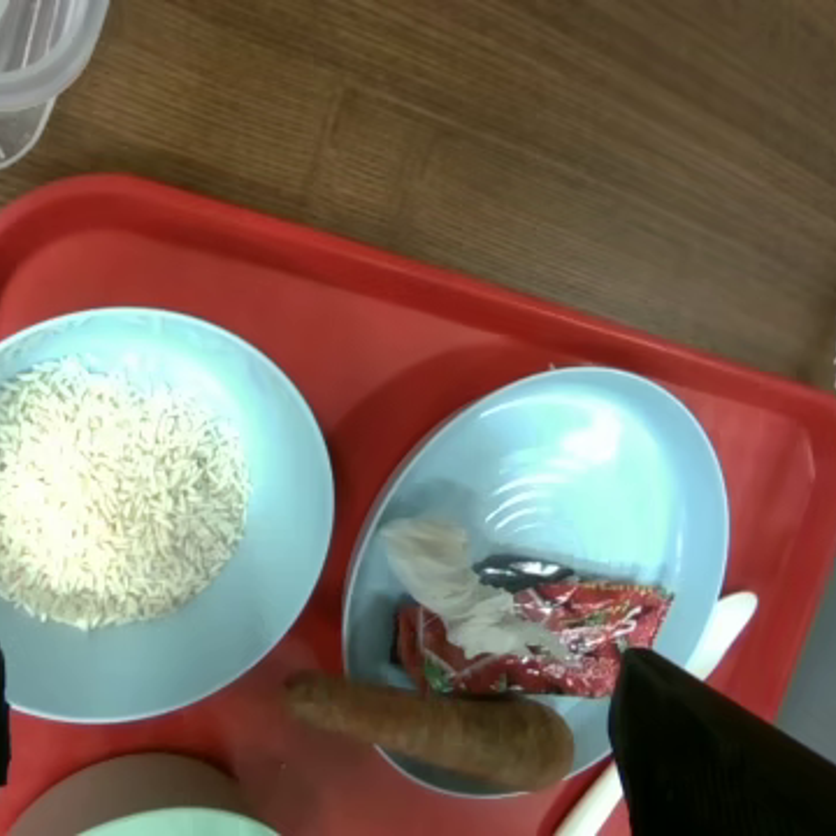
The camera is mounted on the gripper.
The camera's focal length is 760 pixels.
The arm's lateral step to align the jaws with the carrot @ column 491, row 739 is 67 mm right.
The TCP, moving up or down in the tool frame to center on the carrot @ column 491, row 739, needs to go 158 mm down.
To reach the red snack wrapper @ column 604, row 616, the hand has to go right.
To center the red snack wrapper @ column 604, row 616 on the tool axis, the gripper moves 125 mm right and 145 mm down.
